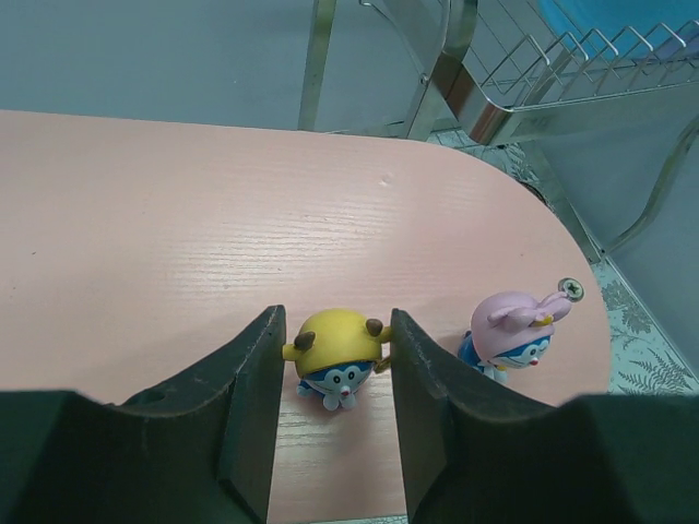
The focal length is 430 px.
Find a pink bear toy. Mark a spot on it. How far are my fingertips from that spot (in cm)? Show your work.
Where the fingertips would meet: pixel (337, 317), depth ~ 14.9 cm
Pink bear toy: pixel (513, 328), depth ~ 14.3 cm
Forward = object depth - fingertip depth = 14.3 - 14.9 = -0.6 cm
Right of the fingertips ~ 5.9 cm
Down from the fingertips ~ 0.3 cm
Straight-line distance = sqrt(forward**2 + right**2 + down**2) = sqrt((-0.6)**2 + 5.9**2 + 0.3**2) = 5.9 cm
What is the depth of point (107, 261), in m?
0.175
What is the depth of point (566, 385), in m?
0.184
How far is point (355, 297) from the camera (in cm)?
18.7
